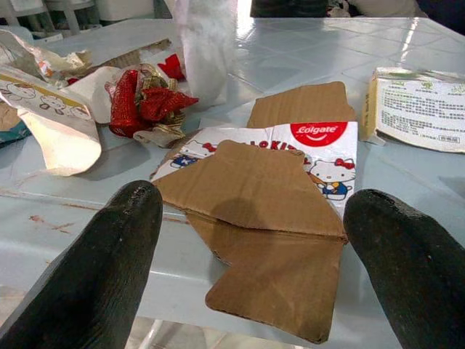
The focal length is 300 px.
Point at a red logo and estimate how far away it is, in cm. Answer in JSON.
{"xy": [318, 134], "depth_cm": 18.4}
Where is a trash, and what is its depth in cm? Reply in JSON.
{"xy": [57, 118], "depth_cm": 18.0}
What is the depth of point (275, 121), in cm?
20.6
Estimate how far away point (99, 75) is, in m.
0.268
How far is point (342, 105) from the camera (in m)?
0.186
